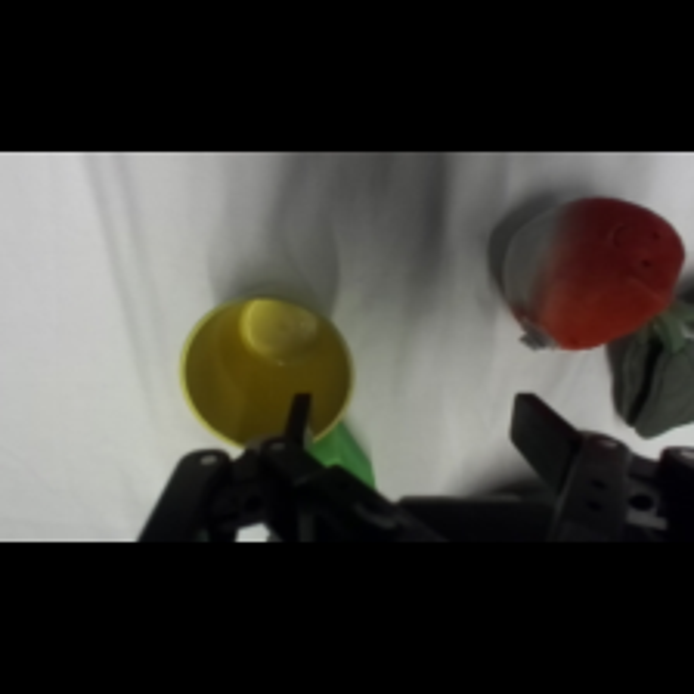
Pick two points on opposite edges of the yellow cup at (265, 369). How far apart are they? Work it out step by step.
Actual size: about 8.8 cm
Endpoints: (181, 377), (350, 363)
Size in the image = sqrt((350 - 181)^2 + (377 - 363)^2) = 170 px
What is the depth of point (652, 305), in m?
0.18
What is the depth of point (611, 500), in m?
0.09
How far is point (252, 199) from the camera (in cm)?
21.8
